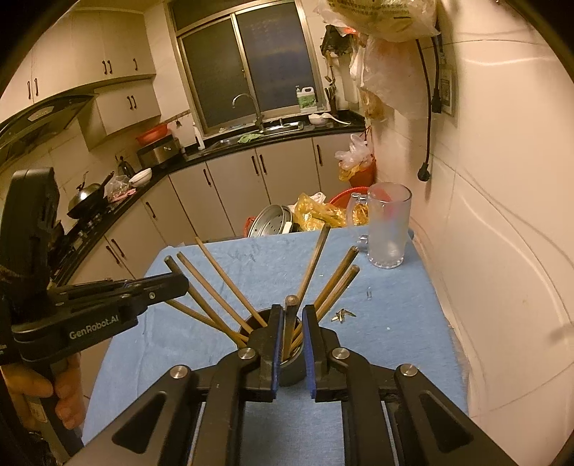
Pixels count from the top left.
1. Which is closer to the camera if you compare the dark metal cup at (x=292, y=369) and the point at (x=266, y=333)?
The point at (x=266, y=333).
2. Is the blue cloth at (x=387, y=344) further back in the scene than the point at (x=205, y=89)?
Nope.
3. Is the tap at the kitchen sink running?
No, no water is coming out of the tap.
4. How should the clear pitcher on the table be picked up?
Gently, by its handle
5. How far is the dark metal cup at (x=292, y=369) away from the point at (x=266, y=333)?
17.9 cm.
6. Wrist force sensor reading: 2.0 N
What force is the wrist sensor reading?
The wrist force sensor reads 2.0 N.
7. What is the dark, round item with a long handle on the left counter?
A cooking pan
